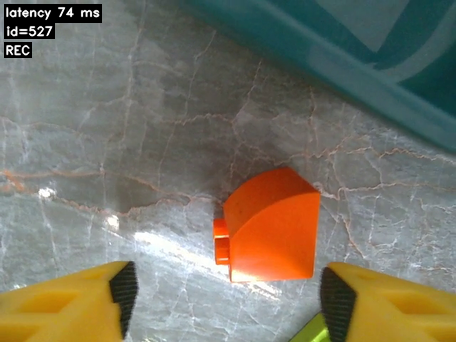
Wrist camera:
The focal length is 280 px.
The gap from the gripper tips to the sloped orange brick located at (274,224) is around 2.4cm.
